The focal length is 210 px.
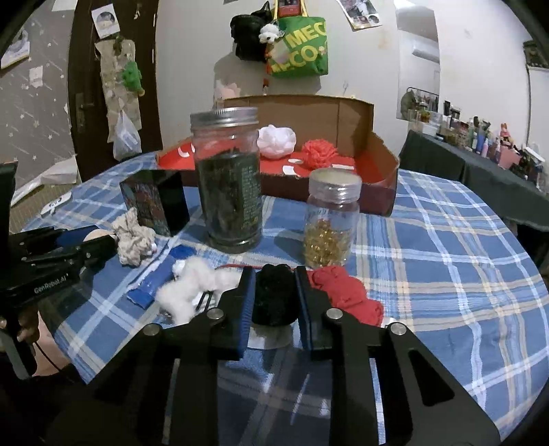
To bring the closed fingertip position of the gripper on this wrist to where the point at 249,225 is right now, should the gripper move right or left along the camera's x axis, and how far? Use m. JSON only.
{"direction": "left", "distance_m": 0.022}

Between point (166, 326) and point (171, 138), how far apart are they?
174.8 centimetres

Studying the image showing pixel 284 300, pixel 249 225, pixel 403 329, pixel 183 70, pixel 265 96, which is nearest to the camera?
pixel 403 329

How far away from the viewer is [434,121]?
0.89m

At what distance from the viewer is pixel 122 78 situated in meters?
0.91

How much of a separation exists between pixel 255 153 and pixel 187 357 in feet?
0.49

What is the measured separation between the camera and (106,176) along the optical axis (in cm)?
42.9

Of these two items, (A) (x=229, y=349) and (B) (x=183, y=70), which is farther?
(B) (x=183, y=70)

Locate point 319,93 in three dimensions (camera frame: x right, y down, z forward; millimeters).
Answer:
(282, -750, 1092)

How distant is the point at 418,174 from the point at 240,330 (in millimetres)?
499

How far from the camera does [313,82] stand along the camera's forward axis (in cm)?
106.2

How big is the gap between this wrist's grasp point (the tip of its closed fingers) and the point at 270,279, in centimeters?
1.8

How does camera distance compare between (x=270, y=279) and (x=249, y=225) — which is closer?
(x=270, y=279)

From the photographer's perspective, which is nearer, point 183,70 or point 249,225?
point 249,225

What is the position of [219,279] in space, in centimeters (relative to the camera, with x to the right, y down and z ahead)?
(-3.6, 4.1, 13.6)

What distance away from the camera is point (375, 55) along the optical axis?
0.85 m

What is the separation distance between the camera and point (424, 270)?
16.0 cm

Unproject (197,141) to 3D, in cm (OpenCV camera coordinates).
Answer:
(-5.8, -6.0, 15.0)

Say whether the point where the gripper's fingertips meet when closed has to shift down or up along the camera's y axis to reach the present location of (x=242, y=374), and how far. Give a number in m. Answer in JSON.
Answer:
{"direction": "down", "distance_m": 0.055}

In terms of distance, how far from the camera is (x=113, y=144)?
3.409ft

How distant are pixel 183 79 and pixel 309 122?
4.464 feet

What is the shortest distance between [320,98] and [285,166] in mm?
192

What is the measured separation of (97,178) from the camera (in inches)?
16.51

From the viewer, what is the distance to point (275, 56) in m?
0.89

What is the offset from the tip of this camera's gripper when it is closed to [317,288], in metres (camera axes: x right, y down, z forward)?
(0.029, 0.009, 0.002)

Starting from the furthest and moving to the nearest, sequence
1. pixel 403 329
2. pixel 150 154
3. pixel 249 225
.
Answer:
pixel 150 154 > pixel 249 225 > pixel 403 329

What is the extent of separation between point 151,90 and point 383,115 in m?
1.69
